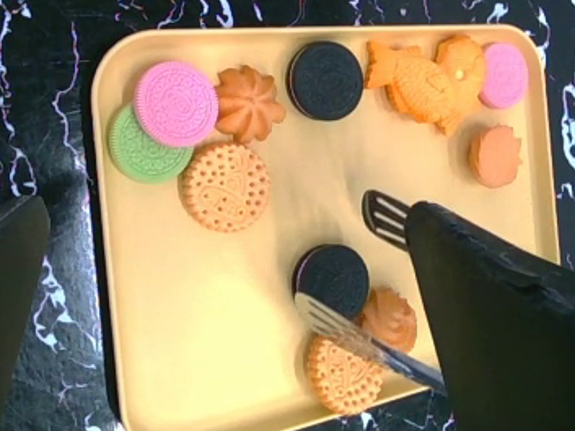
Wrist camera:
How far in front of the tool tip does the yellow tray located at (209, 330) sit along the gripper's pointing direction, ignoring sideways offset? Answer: Close to 0.057 m.
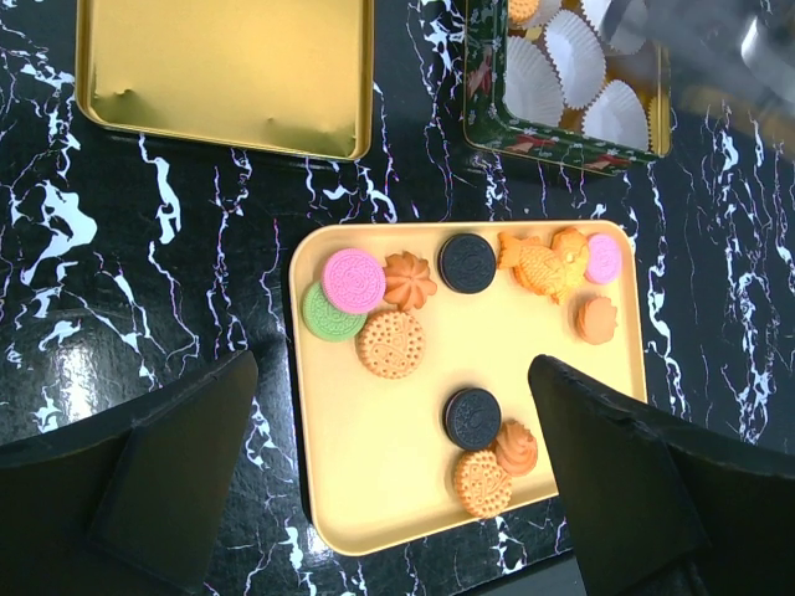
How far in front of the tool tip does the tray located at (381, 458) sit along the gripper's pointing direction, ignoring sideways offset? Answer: Close to 0.054 m.
